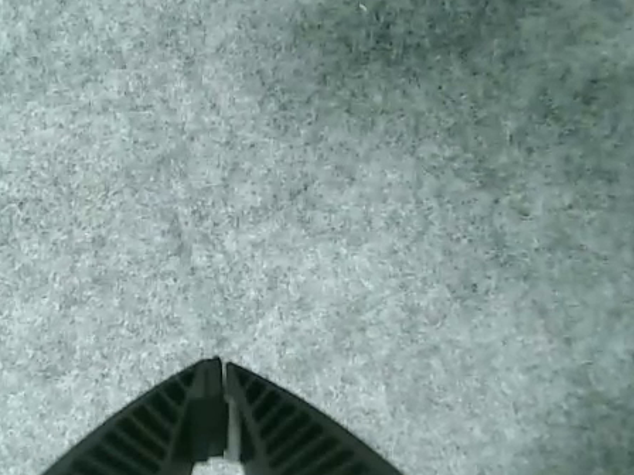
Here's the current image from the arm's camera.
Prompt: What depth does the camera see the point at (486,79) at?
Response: Estimated at 0.204 m.

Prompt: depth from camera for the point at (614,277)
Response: Estimated at 0.215 m.

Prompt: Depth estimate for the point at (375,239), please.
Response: Close to 0.214 m.

